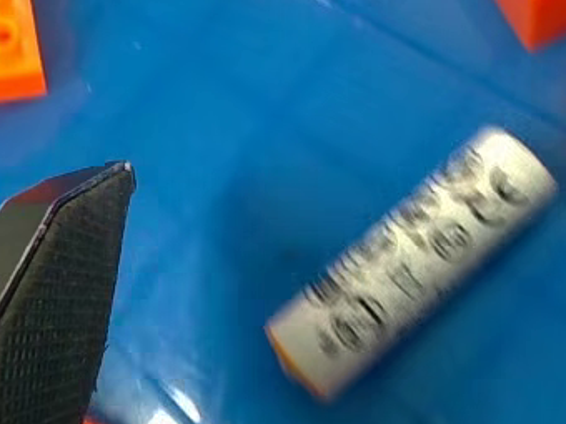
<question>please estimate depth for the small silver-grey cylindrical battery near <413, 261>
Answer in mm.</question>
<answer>98 millimetres.</answer>
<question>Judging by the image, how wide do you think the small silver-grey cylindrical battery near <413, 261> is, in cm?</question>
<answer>1.5 centimetres.</answer>
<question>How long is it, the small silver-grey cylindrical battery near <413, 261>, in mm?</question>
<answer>50 millimetres.</answer>
